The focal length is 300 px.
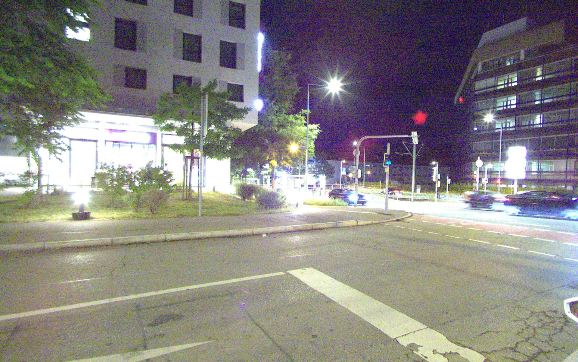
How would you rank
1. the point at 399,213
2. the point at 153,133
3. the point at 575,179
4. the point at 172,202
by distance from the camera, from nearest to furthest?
the point at 172,202
the point at 399,213
the point at 153,133
the point at 575,179

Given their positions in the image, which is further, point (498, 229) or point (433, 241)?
point (498, 229)

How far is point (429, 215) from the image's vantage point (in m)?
14.0

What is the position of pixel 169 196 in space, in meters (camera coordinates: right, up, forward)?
(-5.83, -0.60, 14.17)

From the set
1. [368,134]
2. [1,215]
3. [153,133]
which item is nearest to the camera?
[1,215]

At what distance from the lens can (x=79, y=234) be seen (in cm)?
628

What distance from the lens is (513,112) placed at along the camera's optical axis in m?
52.5

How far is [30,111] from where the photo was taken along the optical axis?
8.80 metres

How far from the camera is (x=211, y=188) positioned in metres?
17.3

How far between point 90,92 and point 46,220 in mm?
3326

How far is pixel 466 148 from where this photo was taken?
63.1 meters

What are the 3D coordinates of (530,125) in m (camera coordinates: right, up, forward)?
(40.90, 9.52, 50.69)

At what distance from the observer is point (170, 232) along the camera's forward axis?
272 inches

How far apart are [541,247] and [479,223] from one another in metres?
4.58

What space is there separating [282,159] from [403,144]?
16498 mm

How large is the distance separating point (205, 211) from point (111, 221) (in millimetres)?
3015

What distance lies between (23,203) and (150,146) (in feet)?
35.3

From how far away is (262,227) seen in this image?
27.1ft

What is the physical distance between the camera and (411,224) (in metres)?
10.7

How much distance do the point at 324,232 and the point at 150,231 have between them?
447cm

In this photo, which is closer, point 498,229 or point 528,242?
point 528,242

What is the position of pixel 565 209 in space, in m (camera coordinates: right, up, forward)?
(14.12, -1.32, 15.25)

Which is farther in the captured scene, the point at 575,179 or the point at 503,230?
the point at 575,179
